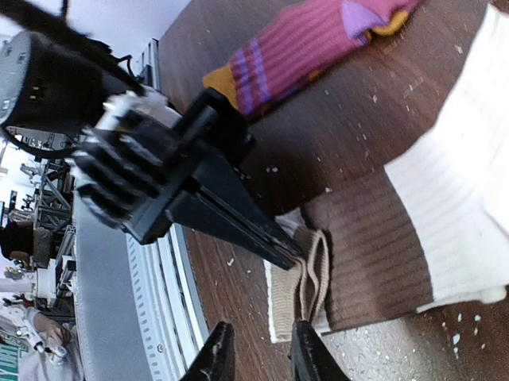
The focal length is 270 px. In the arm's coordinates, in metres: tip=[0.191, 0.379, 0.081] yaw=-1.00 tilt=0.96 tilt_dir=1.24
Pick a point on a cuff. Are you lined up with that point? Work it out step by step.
Cuff: at (306, 282)
Going straight down, the gripper lands at: (345, 305)
Error right in the image ≈ -0.019 m
Error up in the image ≈ 0.015 m
Image right, in the arm's axes = (cos(yaw), sin(yaw)) = (cos(-1.00), sin(-1.00)) = (0.540, -0.841)
Image up, in the arm's axes = (-sin(yaw), cos(yaw)) = (0.841, 0.540)
Move = error right × image right + error up × image up = -0.019 × (0.540, -0.841) + 0.015 × (0.841, 0.540) = (0.002, 0.024) m
New position = tip + move = (0.191, 0.379) + (0.002, 0.024) = (0.193, 0.403) m
Length of the move = √(0.002² + 0.024²) = 0.024 m
Lined up (within 0.02 m)? 0.024 ≥ 0.02, so no
